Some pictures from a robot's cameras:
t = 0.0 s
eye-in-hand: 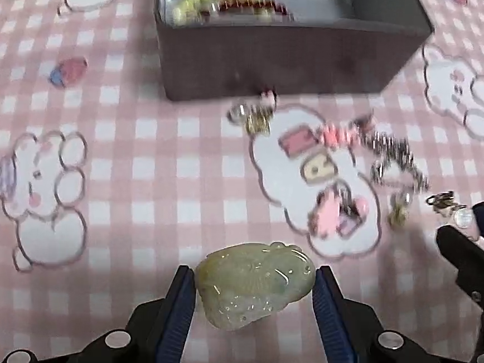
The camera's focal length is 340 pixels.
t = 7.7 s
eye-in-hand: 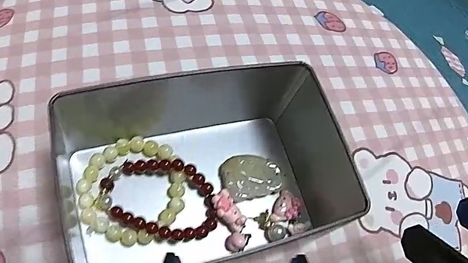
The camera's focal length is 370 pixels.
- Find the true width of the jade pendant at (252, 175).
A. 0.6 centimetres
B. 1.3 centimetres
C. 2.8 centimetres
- C.
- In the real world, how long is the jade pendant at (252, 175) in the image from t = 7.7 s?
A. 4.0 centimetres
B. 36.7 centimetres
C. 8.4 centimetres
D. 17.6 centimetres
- A.
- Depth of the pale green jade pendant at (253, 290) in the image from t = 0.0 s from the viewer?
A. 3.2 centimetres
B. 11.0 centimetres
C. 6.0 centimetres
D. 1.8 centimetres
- B.
